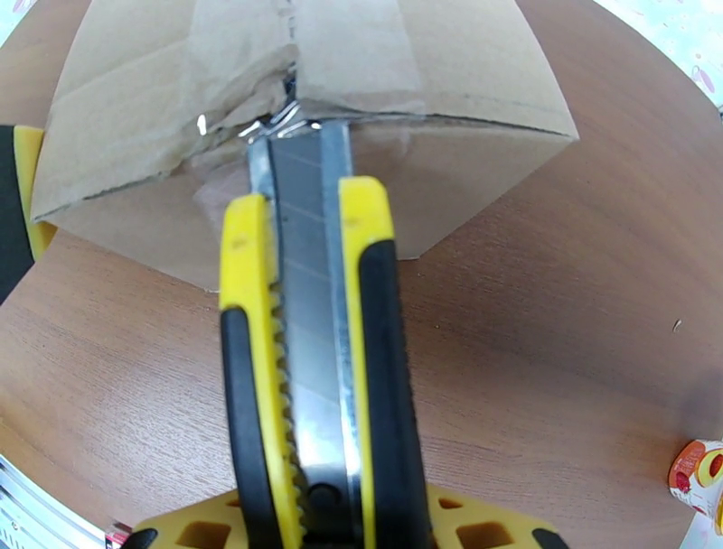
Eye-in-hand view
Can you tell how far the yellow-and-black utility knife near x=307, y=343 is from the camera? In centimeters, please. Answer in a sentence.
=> Relative to the camera, the yellow-and-black utility knife near x=307, y=343 sits at a depth of 6.0 centimeters.
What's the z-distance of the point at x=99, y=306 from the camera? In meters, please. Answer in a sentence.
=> In this image, the depth of the point at x=99, y=306 is roughly 0.219 meters.
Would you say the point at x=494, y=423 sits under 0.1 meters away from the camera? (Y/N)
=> N
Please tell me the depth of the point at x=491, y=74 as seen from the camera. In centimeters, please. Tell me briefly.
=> The point at x=491, y=74 is at a depth of 6.4 centimeters.
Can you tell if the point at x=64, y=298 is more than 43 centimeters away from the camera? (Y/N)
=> N
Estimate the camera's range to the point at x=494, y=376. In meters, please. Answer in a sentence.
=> From where the picture was taken, the point at x=494, y=376 is about 0.225 meters away.
